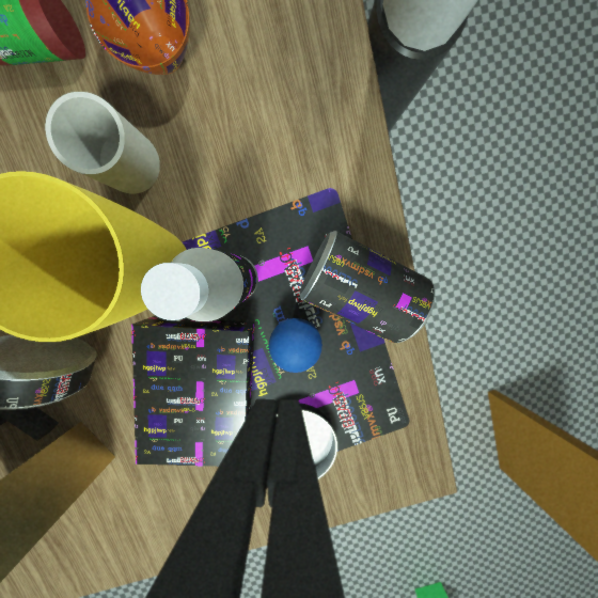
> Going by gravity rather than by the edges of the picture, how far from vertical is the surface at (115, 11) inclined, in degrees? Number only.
31
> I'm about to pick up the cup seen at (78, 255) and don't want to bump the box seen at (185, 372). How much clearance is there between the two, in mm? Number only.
15
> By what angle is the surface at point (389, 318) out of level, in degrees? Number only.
26
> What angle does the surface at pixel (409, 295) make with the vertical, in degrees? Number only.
74
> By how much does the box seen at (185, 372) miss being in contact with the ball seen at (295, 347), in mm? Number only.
20
